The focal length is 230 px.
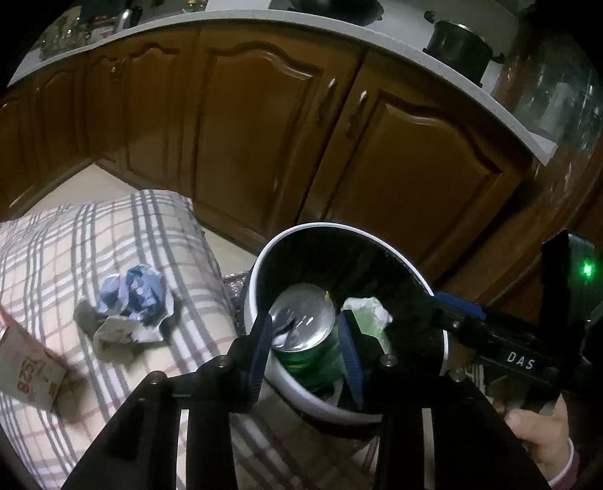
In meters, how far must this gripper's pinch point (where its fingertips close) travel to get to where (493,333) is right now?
0.163

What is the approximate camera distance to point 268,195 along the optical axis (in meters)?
0.608

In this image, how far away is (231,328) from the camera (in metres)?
0.165

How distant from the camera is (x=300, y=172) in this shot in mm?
536

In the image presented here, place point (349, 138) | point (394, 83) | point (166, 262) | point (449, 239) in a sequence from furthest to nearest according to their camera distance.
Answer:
1. point (449, 239)
2. point (349, 138)
3. point (394, 83)
4. point (166, 262)

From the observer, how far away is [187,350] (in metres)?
0.128

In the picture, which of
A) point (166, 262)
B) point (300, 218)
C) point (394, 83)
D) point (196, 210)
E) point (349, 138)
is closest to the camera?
point (166, 262)

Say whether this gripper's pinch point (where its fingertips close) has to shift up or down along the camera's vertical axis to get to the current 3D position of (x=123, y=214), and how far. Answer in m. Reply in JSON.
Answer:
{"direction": "up", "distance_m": 0.082}

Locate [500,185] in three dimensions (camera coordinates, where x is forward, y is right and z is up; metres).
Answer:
(0.389, 0.445, 0.177)

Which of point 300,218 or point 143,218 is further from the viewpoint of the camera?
point 300,218

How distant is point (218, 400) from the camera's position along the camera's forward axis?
0.197ft

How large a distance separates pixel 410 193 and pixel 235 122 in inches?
17.80

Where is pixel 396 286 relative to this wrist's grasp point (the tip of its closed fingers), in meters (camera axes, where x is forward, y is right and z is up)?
(0.115, 0.097, 0.009)

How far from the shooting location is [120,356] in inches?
4.20

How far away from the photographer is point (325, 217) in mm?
603

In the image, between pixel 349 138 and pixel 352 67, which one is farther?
pixel 349 138

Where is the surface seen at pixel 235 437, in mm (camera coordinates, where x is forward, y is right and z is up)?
(104, -41, -99)

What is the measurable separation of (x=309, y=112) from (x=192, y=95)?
33.6cm

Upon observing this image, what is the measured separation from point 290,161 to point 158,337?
19.49 inches

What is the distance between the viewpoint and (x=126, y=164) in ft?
2.277

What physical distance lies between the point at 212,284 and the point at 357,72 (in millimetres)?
465

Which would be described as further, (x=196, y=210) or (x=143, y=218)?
(x=196, y=210)

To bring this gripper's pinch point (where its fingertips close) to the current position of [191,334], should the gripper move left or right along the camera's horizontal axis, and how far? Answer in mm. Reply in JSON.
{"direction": "left", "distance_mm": 74}

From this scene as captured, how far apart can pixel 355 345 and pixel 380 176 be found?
474 mm

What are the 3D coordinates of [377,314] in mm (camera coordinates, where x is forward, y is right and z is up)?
(249, 77, -57)

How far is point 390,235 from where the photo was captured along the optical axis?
57.1 cm

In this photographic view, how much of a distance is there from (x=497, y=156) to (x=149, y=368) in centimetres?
63.7
